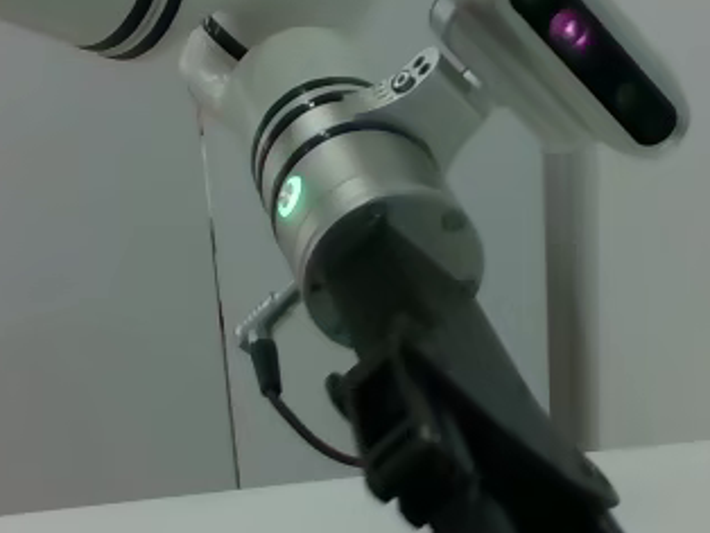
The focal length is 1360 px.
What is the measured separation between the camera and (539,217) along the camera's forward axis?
1.425 metres

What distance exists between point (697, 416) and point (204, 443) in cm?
56.9

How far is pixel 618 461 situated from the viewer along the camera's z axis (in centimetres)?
86.3

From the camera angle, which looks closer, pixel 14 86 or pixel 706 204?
pixel 706 204

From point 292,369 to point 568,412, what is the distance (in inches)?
12.02

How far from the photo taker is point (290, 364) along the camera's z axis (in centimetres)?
147.4

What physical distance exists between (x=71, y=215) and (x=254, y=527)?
2.351ft

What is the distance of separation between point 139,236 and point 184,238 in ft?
0.155

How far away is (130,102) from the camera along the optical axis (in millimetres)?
1409

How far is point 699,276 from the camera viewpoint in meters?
1.147

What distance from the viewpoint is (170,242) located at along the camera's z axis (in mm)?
1445

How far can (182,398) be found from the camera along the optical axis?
148.9cm

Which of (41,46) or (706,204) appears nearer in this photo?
(706,204)

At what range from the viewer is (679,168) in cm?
116.0

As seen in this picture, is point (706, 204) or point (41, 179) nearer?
point (706, 204)

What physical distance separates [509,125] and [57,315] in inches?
20.32

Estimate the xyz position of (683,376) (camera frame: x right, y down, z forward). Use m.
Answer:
(0.292, 0.097, 1.205)

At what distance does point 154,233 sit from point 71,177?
0.102 metres

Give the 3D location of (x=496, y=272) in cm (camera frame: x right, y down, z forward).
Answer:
(14.9, 0.6, 144.0)

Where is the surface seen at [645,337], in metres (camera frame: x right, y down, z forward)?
(0.274, 0.067, 1.282)

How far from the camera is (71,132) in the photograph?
1.415 metres
